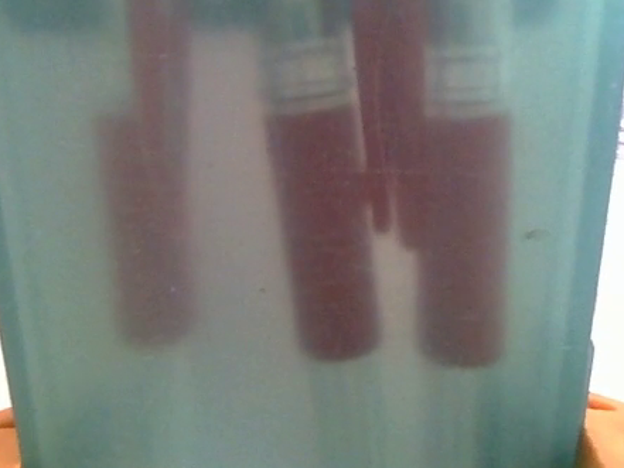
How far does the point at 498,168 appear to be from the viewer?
57 mm

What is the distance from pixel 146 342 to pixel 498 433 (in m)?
0.042

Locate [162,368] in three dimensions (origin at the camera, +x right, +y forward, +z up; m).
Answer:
(-0.017, 0.062, -0.015)

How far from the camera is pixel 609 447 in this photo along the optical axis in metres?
0.070

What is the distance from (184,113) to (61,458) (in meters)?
0.043

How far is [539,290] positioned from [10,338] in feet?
0.191

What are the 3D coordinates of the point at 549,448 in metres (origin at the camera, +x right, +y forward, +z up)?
(0.029, 0.069, -0.026)

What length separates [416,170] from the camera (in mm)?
57

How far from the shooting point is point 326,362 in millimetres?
62

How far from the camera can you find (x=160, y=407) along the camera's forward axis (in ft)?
0.206

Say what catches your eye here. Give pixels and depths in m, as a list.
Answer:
- red pens (321, 243): 0.059 m

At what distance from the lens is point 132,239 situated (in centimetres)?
5.7

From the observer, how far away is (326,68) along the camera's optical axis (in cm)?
5.3

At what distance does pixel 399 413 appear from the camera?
0.213 feet
